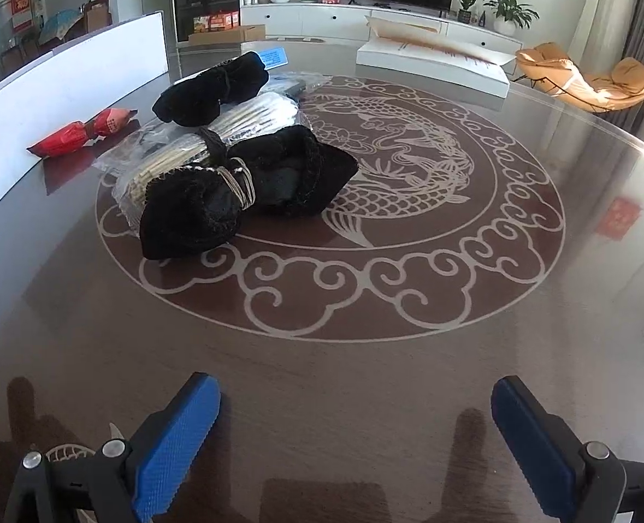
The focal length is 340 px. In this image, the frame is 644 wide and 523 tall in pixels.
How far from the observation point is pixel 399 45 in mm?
408

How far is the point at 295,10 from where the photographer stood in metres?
2.28

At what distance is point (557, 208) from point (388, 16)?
2707 millimetres

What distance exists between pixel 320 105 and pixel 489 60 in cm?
31.4

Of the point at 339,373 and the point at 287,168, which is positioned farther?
the point at 287,168

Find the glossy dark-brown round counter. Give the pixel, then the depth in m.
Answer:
(402, 372), 0.124 m

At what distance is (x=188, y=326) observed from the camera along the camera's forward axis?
13.6cm

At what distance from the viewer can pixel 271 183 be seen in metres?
0.16

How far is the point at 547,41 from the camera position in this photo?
1.78 m

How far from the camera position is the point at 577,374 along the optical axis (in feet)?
0.38

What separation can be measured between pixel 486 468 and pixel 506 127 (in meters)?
0.32

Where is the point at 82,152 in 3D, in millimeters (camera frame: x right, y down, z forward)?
(-237, -109, 257)

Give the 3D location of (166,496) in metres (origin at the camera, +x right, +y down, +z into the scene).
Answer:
(-0.041, 0.058, 0.063)

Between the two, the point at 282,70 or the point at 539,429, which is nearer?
the point at 539,429

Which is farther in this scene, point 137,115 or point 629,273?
point 137,115

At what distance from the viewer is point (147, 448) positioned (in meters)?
0.07

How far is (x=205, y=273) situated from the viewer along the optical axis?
156 millimetres

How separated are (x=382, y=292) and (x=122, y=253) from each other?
5.57 inches
